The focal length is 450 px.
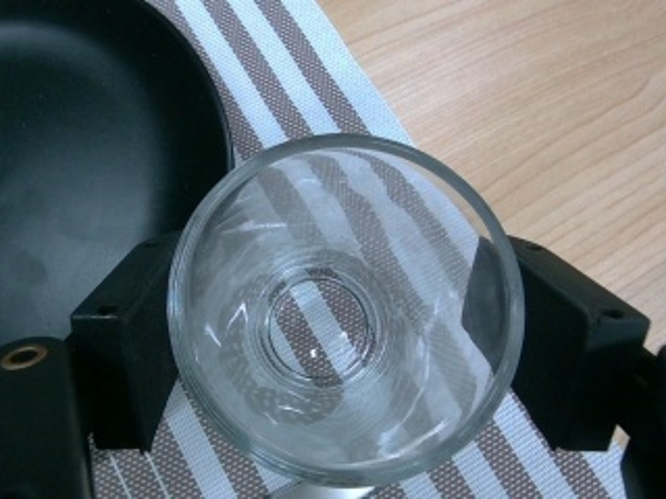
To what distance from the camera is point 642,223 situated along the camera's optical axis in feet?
0.688

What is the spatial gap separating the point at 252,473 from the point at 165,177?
124 millimetres

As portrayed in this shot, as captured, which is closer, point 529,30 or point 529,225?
point 529,225

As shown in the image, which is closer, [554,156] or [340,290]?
[340,290]

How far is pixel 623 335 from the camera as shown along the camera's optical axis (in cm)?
7.5

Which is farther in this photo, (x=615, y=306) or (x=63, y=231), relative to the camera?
(x=63, y=231)

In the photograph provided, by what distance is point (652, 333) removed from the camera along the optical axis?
0.653 feet

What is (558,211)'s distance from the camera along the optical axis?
0.208 metres

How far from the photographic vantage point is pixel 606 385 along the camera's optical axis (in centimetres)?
7.8

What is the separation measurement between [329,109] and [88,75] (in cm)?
10.9

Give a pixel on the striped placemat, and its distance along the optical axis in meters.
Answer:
[321,94], 0.211 meters

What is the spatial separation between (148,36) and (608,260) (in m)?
0.220

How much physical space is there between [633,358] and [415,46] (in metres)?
0.185

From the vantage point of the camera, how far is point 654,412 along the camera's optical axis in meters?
0.071

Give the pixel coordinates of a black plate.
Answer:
(9,188)

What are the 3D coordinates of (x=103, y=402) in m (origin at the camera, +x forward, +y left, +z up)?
(0.072, 0.039, -0.026)

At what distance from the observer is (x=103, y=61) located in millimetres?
191

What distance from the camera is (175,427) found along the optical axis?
174 mm

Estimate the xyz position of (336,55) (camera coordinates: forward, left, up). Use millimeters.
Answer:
(216, -1, 93)

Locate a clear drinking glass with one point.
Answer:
(342, 312)
